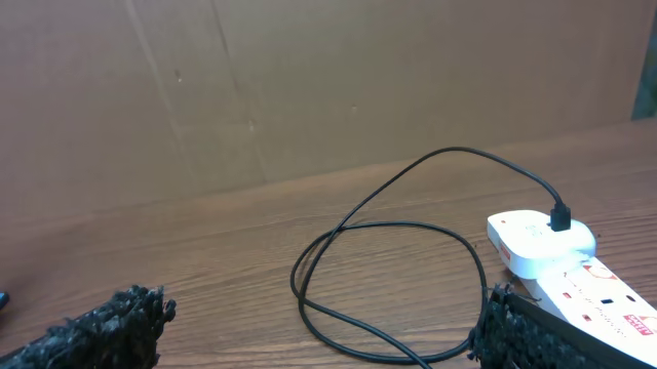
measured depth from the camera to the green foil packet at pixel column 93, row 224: green foil packet not visible
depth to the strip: 25.2 cm
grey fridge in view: no
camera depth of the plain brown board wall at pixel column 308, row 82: 57.4 cm
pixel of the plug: column 559, row 219
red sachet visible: no
